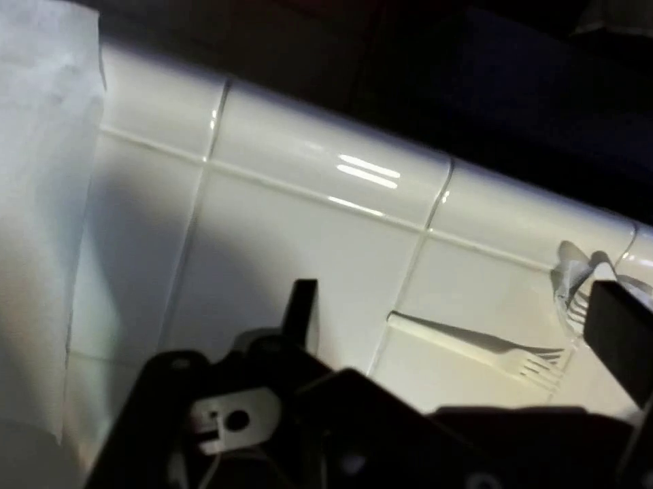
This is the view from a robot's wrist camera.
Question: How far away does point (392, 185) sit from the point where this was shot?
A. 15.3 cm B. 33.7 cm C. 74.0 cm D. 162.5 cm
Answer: B. 33.7 cm

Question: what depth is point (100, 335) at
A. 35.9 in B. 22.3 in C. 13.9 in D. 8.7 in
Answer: C. 13.9 in

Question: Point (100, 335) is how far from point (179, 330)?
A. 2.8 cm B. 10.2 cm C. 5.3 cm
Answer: C. 5.3 cm

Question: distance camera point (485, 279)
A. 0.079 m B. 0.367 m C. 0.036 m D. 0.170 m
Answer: B. 0.367 m

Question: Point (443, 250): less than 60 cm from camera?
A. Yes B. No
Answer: A. Yes

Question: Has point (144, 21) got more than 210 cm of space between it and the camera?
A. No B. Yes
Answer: A. No

